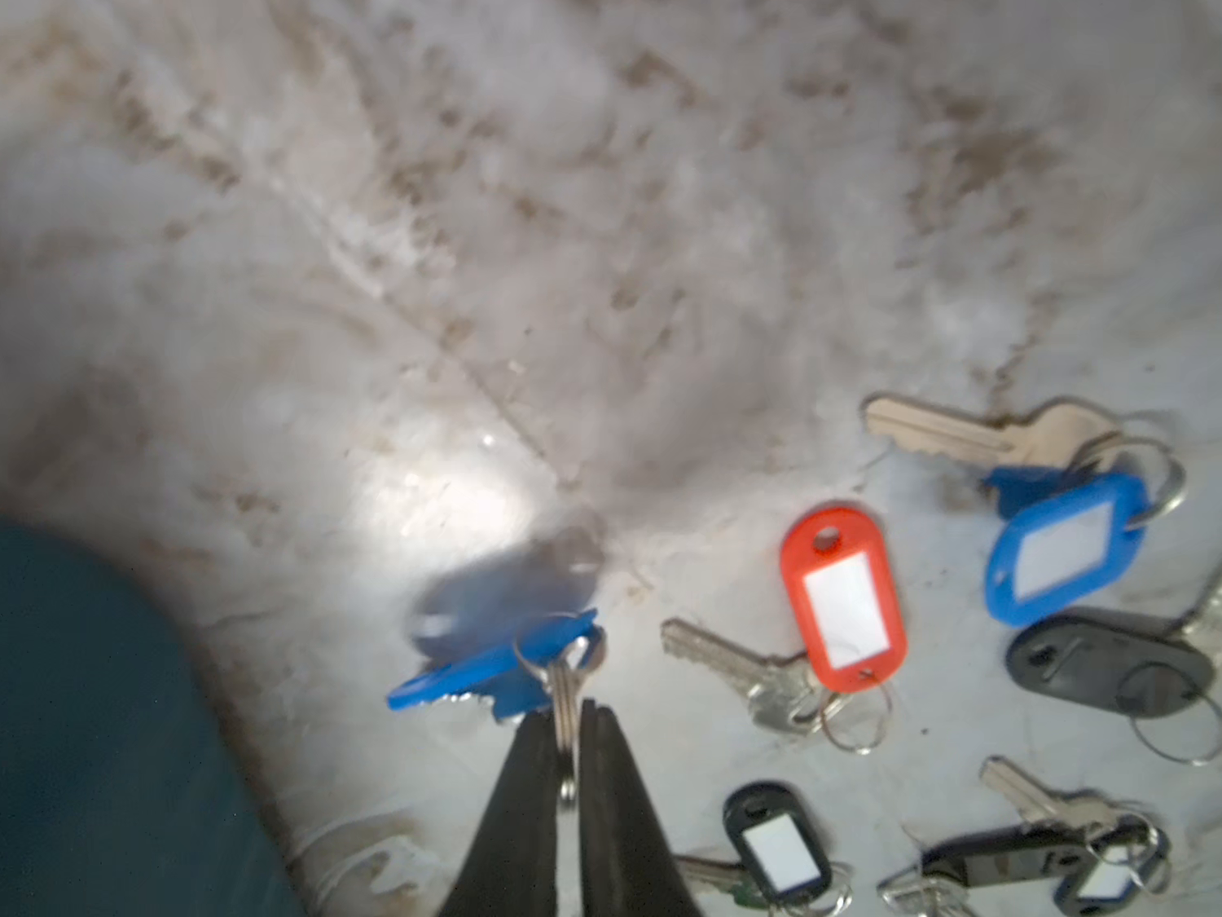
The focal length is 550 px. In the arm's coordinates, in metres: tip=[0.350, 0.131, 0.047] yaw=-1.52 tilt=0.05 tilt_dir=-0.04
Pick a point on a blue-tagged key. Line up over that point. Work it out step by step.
Blue-tagged key: at (486, 674)
Where the gripper would land: (574, 676)
Error right in the image ≈ -0.018 m
Error up in the image ≈ -0.009 m
Image right, in the arm's axes = (cos(yaw), sin(yaw)) = (cos(-1.52), sin(-1.52)) = (0.051, -0.999)
Image up, in the arm's axes = (-sin(yaw), cos(yaw)) = (0.999, 0.051)
Move = error right · image right + error up · image up = -0.018 · (0.051, -0.999) + (-0.009) · (0.999, 0.051) = (-0.010, 0.018) m
New position = tip + move = (0.350, 0.131) + (-0.010, 0.018) = (0.340, 0.149) m
Distance to move = √((-0.010)² + 0.018²) = 0.021 m
Already lined up (within 0.02 m)? 0.021 ≥ 0.02, so no
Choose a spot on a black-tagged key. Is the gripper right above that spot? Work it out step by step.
Black-tagged key: at (1013, 853)
Where the gripper would land: (574, 676)
Error right in the image ≈ 0.132 m
Error up in the image ≈ -0.089 m
Image right, in the arm's axes = (cos(yaw), sin(yaw)) = (cos(-1.52), sin(-1.52)) = (0.051, -0.999)
Image up, in the arm's axes = (-sin(yaw), cos(yaw)) = (0.999, 0.051)
Move = error right · image right + error up · image up = 0.132 · (0.051, -0.999) + (-0.089) · (0.999, 0.051) = (-0.082, -0.136) m
New position = tip + move = (0.350, 0.131) + (-0.082, -0.136) = (0.268, -0.005) m
Distance to move = √((-0.082)² + (-0.136)²) = 0.159 m
Lined up (within 0.02 m)? 0.159 ≥ 0.02, so no
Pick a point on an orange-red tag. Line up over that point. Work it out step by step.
Orange-red tag: at (834, 548)
Where the gripper would land: (574, 676)
Error right in the image ≈ 0.056 m
Error up in the image ≈ 0.015 m
Image right, in the arm's axes = (cos(yaw), sin(yaw)) = (cos(-1.52), sin(-1.52)) = (0.051, -0.999)
Image up, in the arm's axes = (-sin(yaw), cos(yaw)) = (0.999, 0.051)
Move = error right · image right + error up · image up = 0.056 · (0.051, -0.999) + 0.015 · (0.999, 0.051) = (0.018, -0.055) m
New position = tip + move = (0.350, 0.131) + (0.018, -0.055) = (0.368, 0.076) m
Distance to move = √(0.018² + (-0.055)²) = 0.058 m
Already lined up (within 0.02 m)? 0.058 ≥ 0.02, so no
